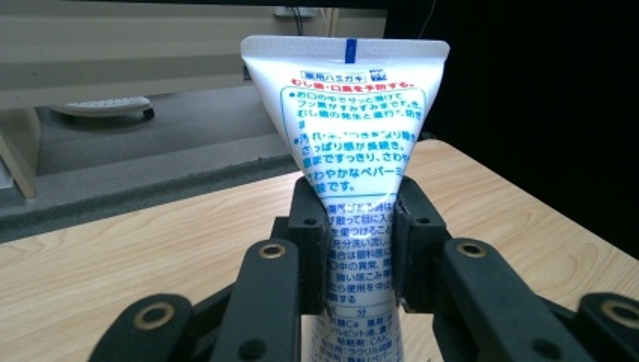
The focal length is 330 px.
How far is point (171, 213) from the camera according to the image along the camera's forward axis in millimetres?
315

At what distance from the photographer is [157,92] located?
3.732 ft

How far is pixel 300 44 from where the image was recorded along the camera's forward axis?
9.8 centimetres

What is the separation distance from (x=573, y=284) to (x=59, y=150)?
1682 mm

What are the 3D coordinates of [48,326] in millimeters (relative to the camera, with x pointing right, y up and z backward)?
(-182, -98, -219)

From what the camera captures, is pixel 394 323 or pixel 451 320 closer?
pixel 451 320

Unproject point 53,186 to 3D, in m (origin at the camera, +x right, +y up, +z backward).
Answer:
(-0.956, -0.018, -1.164)

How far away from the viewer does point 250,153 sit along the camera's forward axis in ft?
4.850

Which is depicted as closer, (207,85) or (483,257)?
(483,257)

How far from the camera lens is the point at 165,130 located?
1550 millimetres

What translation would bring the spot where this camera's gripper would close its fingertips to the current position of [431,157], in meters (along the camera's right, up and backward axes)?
(0.146, 0.035, -0.345)

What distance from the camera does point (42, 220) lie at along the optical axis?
103.8cm

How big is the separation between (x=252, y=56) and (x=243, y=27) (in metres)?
1.192

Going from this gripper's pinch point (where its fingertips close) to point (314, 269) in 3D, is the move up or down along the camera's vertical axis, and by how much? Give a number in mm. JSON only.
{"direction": "down", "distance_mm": 20}

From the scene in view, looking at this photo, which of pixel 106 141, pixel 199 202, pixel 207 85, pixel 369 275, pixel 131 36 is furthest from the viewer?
pixel 106 141

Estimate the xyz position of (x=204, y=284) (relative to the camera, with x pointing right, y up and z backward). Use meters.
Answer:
(-0.091, -0.081, -0.257)

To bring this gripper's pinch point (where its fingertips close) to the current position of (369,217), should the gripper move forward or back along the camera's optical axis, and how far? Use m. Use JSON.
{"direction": "back", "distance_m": 0.022}

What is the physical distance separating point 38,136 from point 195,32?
2.832 feet

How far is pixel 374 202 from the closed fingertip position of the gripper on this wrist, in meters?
0.023

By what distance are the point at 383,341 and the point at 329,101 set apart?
6.9 cm

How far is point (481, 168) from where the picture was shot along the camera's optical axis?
451 mm

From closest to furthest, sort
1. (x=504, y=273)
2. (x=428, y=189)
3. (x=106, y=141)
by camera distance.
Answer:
(x=504, y=273) → (x=428, y=189) → (x=106, y=141)

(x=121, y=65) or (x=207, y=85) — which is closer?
(x=121, y=65)

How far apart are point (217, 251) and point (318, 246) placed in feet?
0.757

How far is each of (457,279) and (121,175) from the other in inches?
56.13

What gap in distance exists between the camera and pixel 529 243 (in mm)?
338

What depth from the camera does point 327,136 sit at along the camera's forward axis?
0.303 feet
